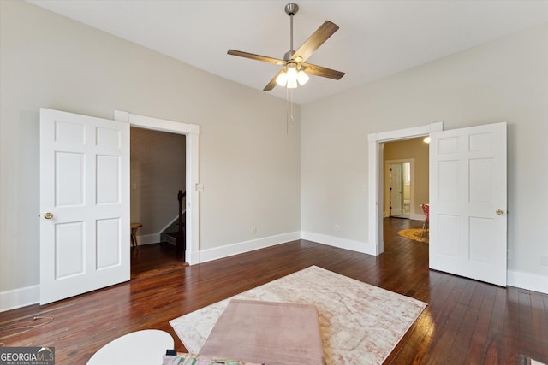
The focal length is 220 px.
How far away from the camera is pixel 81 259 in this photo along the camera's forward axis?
2.69 metres

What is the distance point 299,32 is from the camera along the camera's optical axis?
2840mm

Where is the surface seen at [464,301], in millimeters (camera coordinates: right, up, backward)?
(2162, -1351, -2551)

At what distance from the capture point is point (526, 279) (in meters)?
2.84

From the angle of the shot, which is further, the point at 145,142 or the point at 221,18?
the point at 145,142

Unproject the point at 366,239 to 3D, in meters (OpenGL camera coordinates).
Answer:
(1.79, -1.10, -4.33)

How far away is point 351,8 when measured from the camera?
2.47 meters

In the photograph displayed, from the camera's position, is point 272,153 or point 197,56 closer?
point 197,56

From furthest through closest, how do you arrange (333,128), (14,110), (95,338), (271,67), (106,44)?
(333,128) > (271,67) > (106,44) > (14,110) > (95,338)

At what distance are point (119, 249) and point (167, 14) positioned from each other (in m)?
2.98

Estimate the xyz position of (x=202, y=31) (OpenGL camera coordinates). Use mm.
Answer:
(-916, 1942, -2881)

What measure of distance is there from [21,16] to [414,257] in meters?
6.36

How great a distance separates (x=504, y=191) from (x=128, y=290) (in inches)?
196

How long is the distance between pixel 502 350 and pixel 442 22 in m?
3.39

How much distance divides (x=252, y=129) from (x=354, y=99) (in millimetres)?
2144

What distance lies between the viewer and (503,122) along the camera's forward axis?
292 centimetres

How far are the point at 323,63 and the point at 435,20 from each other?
1440 mm

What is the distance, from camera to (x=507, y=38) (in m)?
2.97

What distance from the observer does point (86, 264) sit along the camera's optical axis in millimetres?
2719

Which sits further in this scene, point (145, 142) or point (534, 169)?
point (145, 142)

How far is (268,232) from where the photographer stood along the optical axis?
15.9 feet

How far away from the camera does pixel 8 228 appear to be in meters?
2.40

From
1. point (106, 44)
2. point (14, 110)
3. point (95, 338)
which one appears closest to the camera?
point (95, 338)
